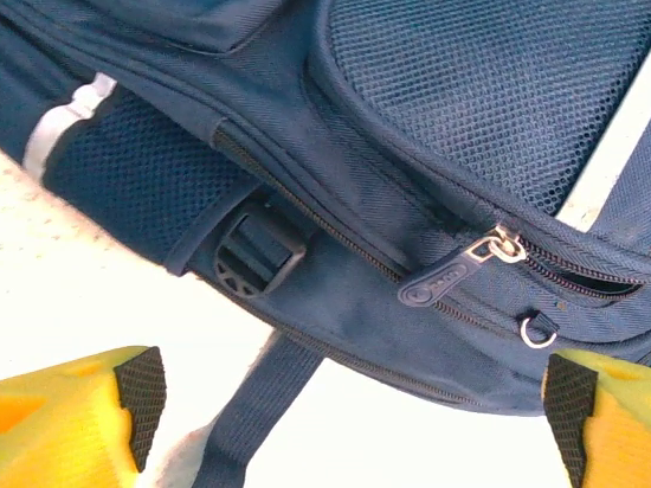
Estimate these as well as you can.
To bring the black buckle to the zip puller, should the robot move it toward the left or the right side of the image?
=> right
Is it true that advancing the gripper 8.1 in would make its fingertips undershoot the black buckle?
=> No.
